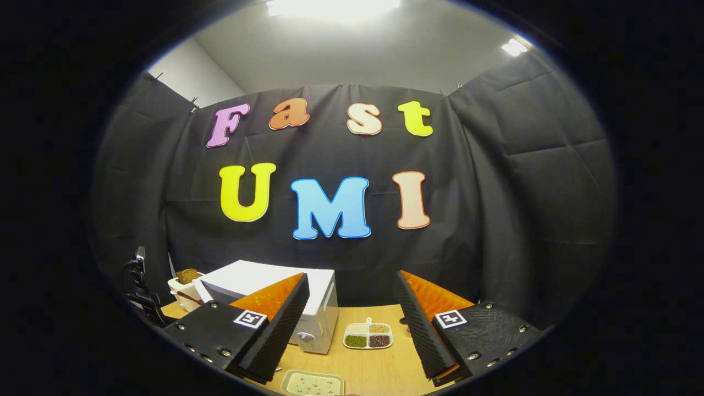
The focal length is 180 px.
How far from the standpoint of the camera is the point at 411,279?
128mm

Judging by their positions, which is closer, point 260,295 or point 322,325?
point 260,295

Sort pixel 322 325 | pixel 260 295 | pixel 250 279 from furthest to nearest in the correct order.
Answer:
1. pixel 250 279
2. pixel 322 325
3. pixel 260 295

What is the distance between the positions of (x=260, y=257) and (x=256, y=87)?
7.741 ft

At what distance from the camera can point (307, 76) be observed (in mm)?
1520

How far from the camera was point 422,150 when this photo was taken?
75.1 centimetres

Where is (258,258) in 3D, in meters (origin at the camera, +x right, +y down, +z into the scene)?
(-0.432, 0.294, 0.689)

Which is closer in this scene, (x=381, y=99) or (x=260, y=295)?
(x=260, y=295)

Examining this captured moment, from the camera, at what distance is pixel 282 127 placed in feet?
2.484

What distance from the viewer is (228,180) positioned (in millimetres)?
703

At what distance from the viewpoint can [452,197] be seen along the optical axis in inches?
27.04

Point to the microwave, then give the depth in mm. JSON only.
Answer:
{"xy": [317, 308], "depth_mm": 314}

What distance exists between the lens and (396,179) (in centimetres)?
73.8

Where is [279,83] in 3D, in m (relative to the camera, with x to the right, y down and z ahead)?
(-0.929, -1.692, 1.591)

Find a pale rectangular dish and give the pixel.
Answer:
(313, 383)

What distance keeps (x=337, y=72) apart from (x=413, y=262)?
215.0cm

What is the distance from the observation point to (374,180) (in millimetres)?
746

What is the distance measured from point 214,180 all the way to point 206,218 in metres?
0.229

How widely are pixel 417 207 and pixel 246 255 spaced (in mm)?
820
